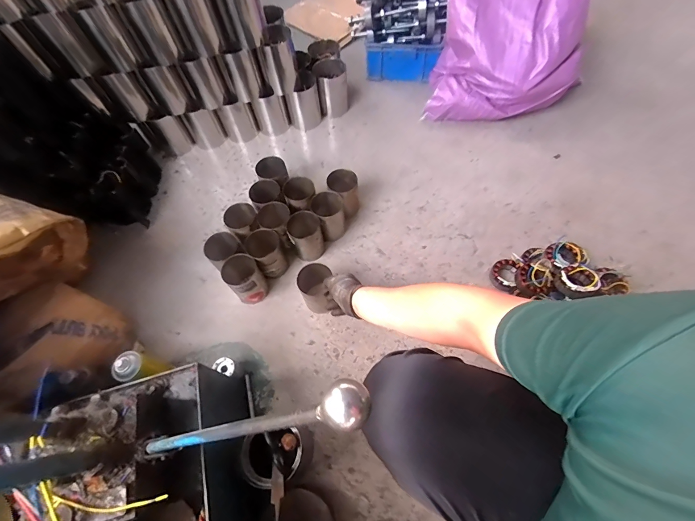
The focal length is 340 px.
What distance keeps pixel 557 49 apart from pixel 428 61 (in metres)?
0.462

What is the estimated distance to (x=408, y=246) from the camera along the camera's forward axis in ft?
3.329

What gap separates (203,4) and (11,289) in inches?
33.10

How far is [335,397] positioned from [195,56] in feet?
3.725

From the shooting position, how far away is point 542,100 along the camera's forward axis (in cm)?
118.1

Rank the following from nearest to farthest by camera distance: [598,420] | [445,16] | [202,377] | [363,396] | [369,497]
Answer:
[363,396], [598,420], [202,377], [369,497], [445,16]

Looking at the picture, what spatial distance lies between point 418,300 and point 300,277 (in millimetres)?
369

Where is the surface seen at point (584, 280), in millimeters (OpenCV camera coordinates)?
(587, 50, 832)

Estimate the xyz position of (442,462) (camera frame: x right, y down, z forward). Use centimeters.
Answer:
(9.8, 21.0, 34.8)

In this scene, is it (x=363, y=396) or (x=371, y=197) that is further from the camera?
(x=371, y=197)

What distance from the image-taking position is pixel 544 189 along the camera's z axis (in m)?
1.054

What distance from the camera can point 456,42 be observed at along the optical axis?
111.2 centimetres

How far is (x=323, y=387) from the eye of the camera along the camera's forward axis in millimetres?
810

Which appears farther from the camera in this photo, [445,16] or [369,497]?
[445,16]

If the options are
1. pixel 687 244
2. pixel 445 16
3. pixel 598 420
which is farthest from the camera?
pixel 445 16

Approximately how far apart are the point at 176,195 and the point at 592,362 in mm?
1241

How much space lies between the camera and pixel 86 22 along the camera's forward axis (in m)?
0.866

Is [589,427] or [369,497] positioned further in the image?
[369,497]

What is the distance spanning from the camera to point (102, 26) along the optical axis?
2.903 ft

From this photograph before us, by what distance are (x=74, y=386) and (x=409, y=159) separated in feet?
3.517

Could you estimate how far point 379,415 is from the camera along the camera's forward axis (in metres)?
0.365

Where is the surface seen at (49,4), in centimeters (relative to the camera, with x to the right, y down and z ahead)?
(-74.2, -63.7, 83.5)

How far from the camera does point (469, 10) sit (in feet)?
3.341
